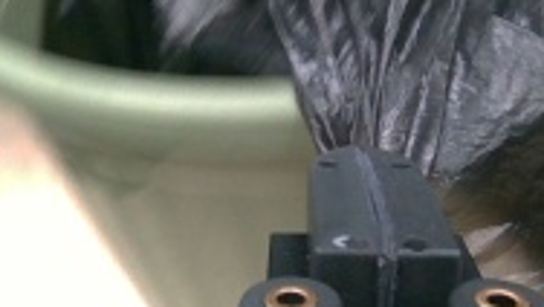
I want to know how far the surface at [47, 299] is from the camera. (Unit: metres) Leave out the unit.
0.33
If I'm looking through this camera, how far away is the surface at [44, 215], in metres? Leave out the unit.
0.38
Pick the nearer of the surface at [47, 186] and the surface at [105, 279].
surface at [105, 279]
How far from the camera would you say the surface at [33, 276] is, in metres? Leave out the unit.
0.34
